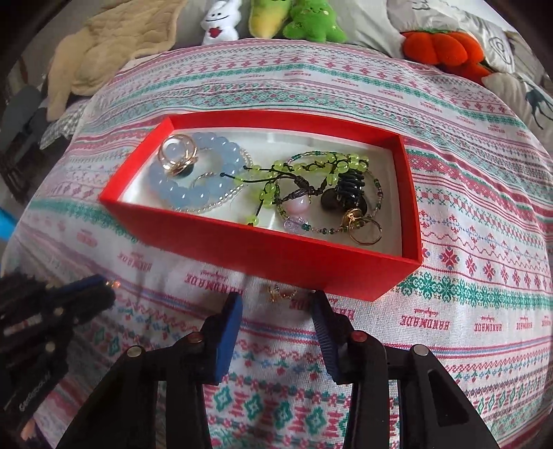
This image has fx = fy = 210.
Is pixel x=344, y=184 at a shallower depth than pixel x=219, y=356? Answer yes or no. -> no
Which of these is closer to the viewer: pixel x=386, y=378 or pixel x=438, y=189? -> pixel x=386, y=378
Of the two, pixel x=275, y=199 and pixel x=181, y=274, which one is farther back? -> pixel x=181, y=274
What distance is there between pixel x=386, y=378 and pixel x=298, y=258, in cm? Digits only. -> 6.0
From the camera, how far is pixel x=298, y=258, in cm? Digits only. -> 9.0
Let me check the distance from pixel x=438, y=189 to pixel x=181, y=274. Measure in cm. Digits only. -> 22.1
